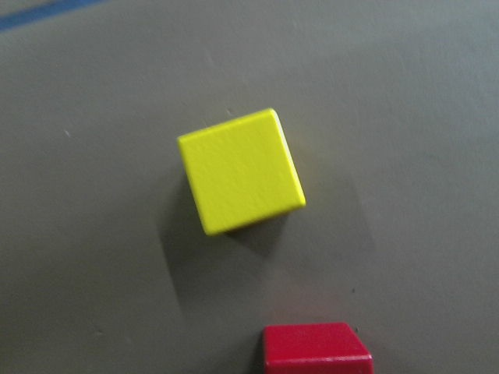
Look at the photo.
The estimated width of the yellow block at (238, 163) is 4.8 cm.
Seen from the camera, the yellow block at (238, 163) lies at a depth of 16.9 cm.
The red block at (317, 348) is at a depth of 17.2 cm.
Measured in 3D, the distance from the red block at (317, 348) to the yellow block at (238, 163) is 9.6 cm.
